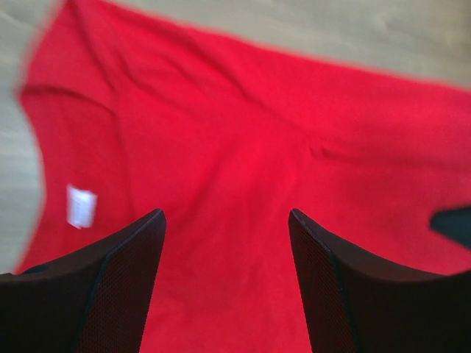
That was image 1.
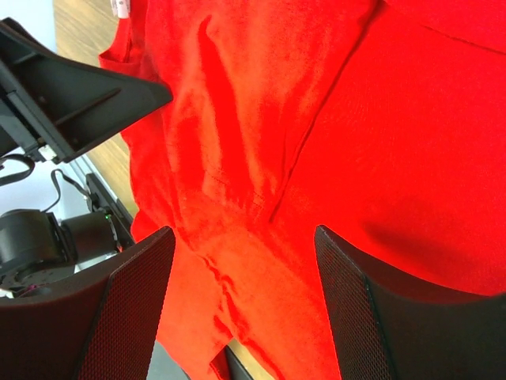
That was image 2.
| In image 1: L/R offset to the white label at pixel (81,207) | Left 4.4 inches. |
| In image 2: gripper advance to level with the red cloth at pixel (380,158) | 1.0 inches. |
